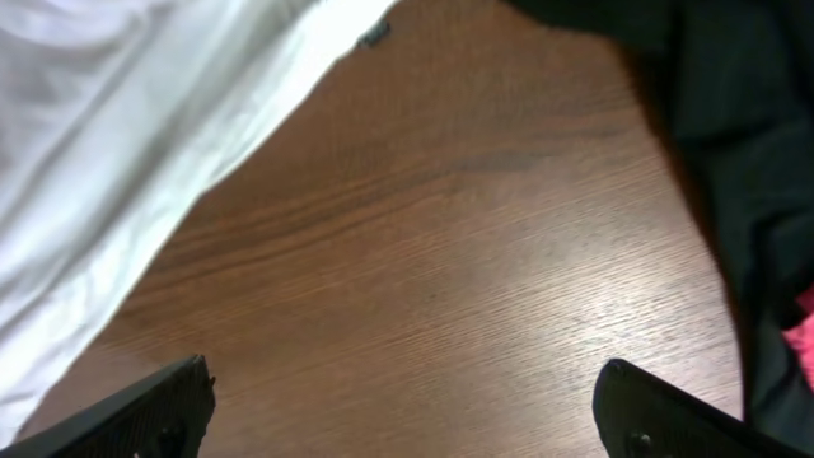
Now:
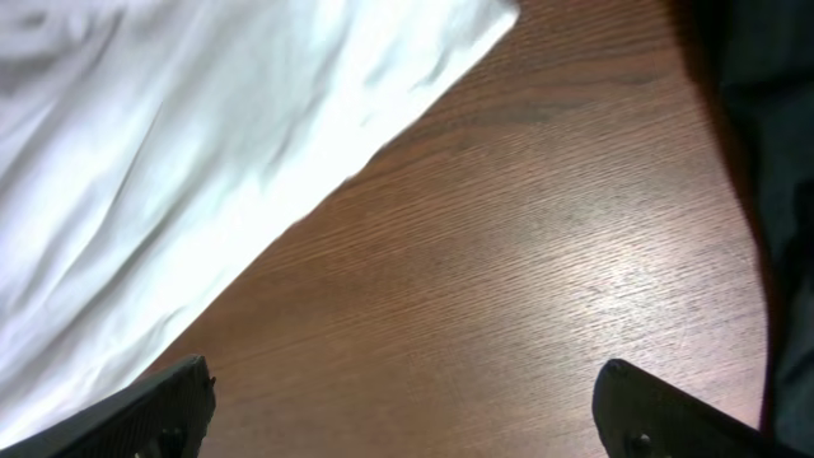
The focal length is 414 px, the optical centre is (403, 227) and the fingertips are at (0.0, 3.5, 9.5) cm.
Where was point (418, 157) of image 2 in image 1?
[414, 200]
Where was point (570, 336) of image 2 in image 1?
[556, 365]
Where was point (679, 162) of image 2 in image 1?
[646, 204]
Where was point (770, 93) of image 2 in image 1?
[716, 146]
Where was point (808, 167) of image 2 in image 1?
[757, 210]
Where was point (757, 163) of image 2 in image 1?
[712, 206]
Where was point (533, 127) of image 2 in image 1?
[516, 174]
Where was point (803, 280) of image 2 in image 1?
[764, 309]
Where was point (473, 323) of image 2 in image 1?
[465, 353]
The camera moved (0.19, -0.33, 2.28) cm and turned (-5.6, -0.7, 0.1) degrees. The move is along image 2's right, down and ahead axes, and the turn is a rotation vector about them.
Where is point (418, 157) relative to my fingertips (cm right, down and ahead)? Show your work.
In image 1: (414, 200)
Lens distortion: small
Corrected for the turn = (414, 200) rotated by (5.6, 0.7, -0.1) degrees = (419, 159)
Parallax in y = 159 − 157 = 2 px, too small to triangulate
Estimated depth ≈ 20.8 cm
Right of the camera = (x − centre x) × depth ÷ focal length = (418 − 403) × 20.8 ÷ 414 = 0.8 cm
Down from the camera = (y − centre y) × depth ÷ focal length = (157 − 227) × 20.8 ÷ 414 = -3.5 cm
Offset = (right, down, depth) − fingertips = (0.8, -3.5, 20.8) − (0.0, 3.5, 9.5) = (0.8, -7.0, 11.3) cm
If I closed now, would that point be between the fingertips? no
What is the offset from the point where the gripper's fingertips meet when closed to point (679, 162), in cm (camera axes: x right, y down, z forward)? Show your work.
In image 1: (646, 204)
Lens distortion: small
Corrected for the turn = (646, 204) rotated by (5.6, 0.7, -0.1) degrees = (655, 162)
Parallax in x = 655 − 679 = -24 px
Pixels from centre = 655 − 403 = 252 px
Depth = (focal length × move right − pixels from centre × move ahead) ÷ parallax = (414 × 0.19 − 252 × 2.28) ÷ (-24) = (78.66 − 574.56) ÷ (-24) = -495.9 ÷ (-24) = 20.7 cm
Right of the camera ≈ 14.0 cm
Down from the camera ≈ -3.3 cm
Offset = (right, down, depth) − fingertips = (14.0, -3.3, 20.7) − (0.0, 3.5, 9.5) = (14.0, -6.8, 11.2) cm
If I closed now, would that point be between the fingertips? no
